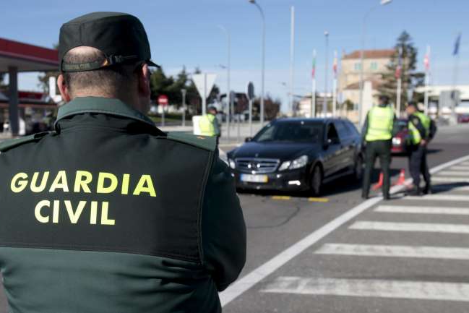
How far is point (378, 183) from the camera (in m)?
11.305
